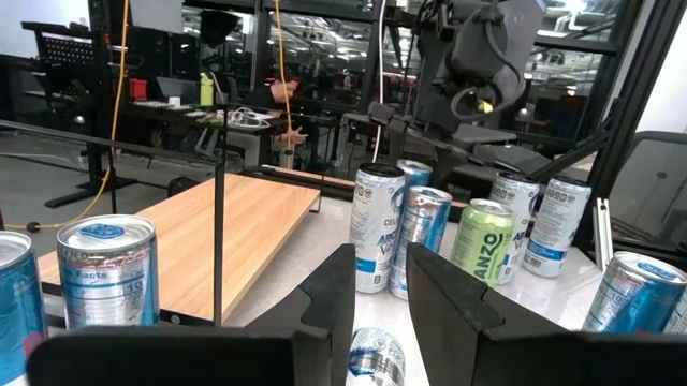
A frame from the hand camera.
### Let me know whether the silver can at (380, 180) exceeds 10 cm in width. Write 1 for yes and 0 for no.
0

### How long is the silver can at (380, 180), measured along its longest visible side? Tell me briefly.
Maybe 15.6 cm.

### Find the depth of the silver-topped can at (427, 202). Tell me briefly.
Approximately 39.5 cm.

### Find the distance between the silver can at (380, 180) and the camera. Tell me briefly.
About 37.9 cm from the camera.

